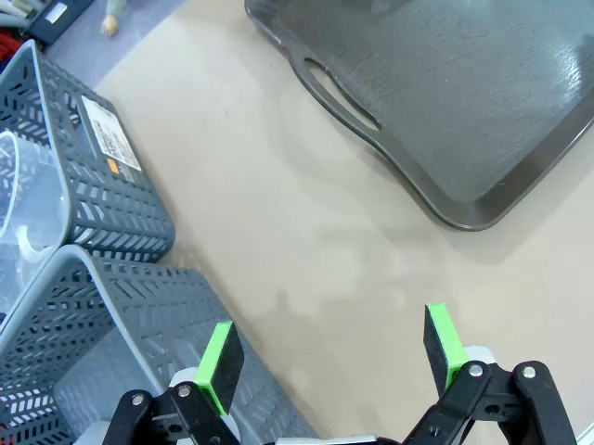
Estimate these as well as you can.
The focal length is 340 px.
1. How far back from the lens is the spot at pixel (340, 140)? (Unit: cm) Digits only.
25.3
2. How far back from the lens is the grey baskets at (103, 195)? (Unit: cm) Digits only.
19.7
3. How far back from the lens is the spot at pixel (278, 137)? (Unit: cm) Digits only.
26.6
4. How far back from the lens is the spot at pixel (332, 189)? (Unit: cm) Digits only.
25.2
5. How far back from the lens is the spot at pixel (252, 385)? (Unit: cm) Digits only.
21.1
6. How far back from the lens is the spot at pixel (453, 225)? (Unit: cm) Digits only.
19.9
